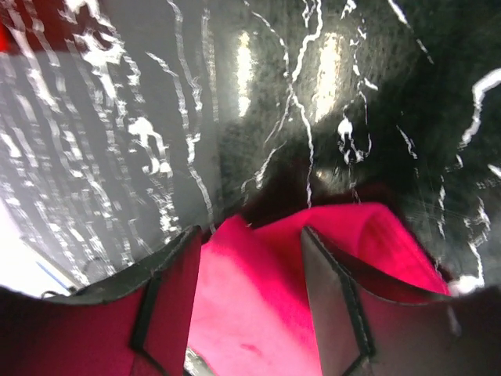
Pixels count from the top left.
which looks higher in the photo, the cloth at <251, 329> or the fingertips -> the fingertips
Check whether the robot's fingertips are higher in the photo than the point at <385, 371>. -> yes
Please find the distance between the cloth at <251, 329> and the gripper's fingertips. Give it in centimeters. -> 7.3 centimetres
